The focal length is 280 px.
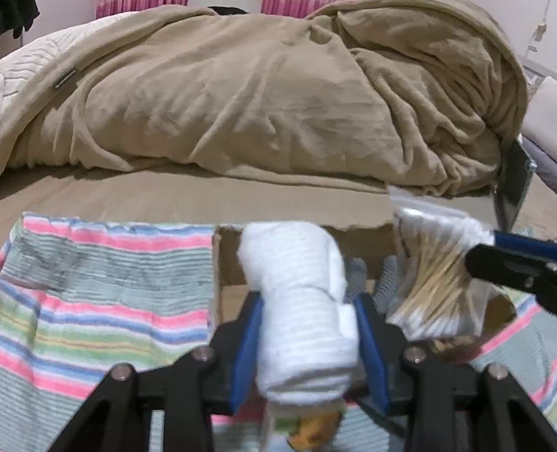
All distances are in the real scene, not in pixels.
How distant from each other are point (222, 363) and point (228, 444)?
133 mm

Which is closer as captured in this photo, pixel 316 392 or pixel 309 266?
pixel 316 392

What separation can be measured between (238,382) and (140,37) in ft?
1.851

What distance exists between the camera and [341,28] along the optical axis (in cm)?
49.3

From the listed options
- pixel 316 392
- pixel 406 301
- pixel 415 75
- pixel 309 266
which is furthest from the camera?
pixel 415 75

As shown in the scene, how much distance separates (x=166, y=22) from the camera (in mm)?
426

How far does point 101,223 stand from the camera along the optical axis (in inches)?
10.29

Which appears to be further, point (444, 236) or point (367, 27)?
point (367, 27)

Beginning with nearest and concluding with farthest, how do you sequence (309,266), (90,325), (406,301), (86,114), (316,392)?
(316,392)
(309,266)
(406,301)
(90,325)
(86,114)

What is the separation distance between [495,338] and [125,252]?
407 mm

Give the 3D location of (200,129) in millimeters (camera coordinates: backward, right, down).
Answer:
(-368, -110, -134)

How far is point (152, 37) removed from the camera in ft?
1.341

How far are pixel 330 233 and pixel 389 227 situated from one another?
5.8 centimetres

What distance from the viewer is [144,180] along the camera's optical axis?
387 millimetres

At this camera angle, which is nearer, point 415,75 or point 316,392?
point 316,392

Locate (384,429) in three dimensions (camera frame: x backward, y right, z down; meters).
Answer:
(-0.165, 0.078, 0.158)

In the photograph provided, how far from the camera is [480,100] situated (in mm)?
398

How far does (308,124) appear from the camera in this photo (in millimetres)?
390

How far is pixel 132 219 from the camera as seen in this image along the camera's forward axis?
33.0 cm

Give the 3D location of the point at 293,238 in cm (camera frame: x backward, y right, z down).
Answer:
(-13.1, 0.7, 0.6)

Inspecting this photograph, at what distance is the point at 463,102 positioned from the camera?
39.7 cm

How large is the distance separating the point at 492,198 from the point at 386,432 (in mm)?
639

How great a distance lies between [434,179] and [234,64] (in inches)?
15.97
